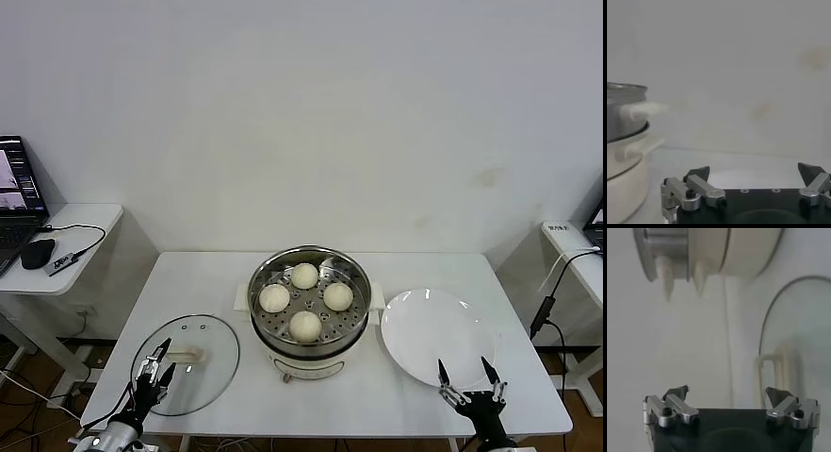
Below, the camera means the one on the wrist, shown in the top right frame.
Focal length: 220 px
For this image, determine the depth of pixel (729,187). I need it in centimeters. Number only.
46.7
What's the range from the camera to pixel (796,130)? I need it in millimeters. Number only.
689
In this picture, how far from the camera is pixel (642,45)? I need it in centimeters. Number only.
75.1
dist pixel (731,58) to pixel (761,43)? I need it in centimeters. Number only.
10.4
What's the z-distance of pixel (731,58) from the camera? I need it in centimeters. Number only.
69.5
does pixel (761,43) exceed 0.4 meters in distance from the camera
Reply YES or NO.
YES.
